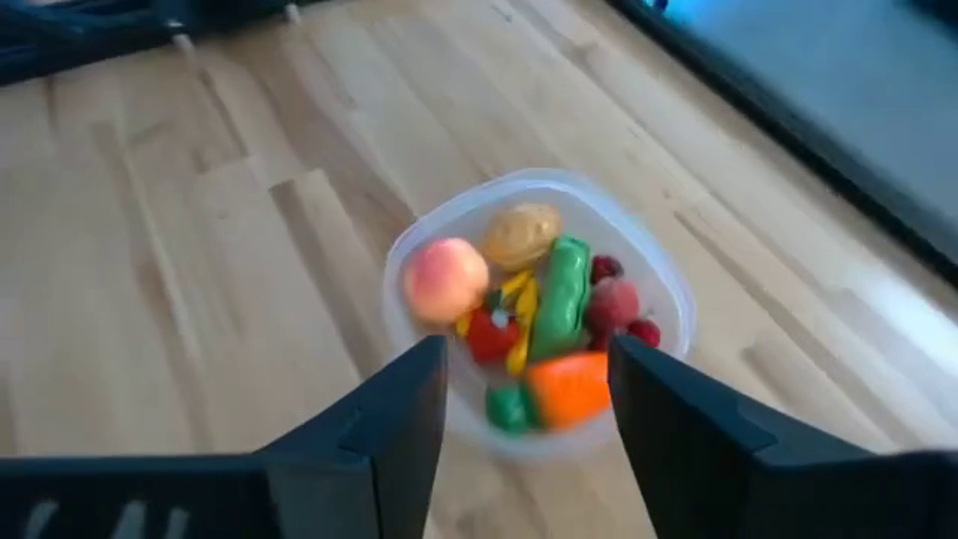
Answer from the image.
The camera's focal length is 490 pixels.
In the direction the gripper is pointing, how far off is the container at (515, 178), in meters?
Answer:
0.310 meters
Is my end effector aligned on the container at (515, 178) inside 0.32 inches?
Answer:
nope
